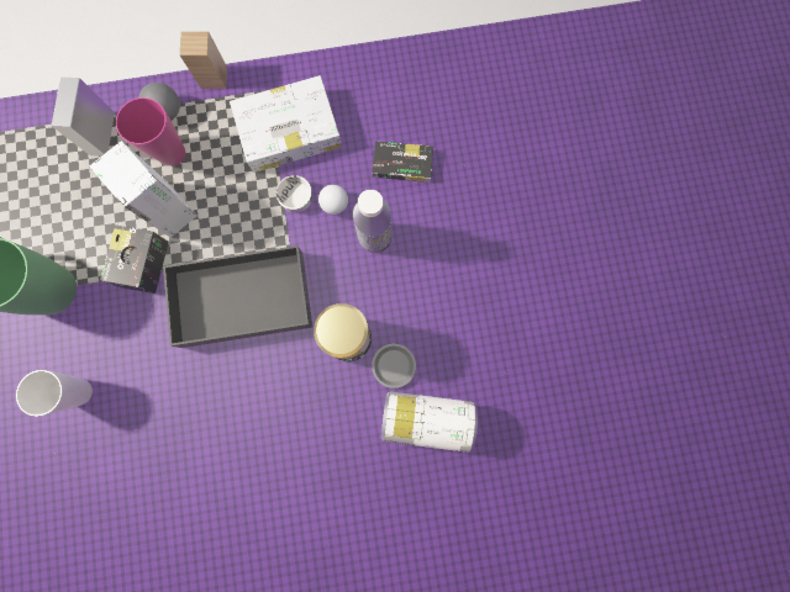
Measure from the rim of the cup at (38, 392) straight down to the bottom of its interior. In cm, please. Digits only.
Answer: 7.9
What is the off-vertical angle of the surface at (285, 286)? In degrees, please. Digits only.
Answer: 90
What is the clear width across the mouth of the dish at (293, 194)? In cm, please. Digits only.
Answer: 4.8
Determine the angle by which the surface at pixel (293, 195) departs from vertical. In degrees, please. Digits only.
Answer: 90
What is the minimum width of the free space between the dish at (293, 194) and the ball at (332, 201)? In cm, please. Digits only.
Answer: 1.2
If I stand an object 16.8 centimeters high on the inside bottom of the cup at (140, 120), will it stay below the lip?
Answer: no
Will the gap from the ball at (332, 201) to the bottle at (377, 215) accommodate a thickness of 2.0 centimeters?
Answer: yes
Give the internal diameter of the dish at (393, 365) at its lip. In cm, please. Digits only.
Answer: 5.5
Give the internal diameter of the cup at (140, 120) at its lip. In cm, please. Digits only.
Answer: 6.5
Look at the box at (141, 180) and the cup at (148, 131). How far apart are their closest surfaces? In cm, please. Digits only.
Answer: 1.3
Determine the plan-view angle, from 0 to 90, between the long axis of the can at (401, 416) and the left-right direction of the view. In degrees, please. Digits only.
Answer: 7
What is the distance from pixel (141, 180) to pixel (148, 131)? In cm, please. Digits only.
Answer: 16.0
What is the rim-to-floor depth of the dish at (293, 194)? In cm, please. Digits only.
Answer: 1.9
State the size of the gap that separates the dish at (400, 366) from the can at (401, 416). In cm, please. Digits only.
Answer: 1.1
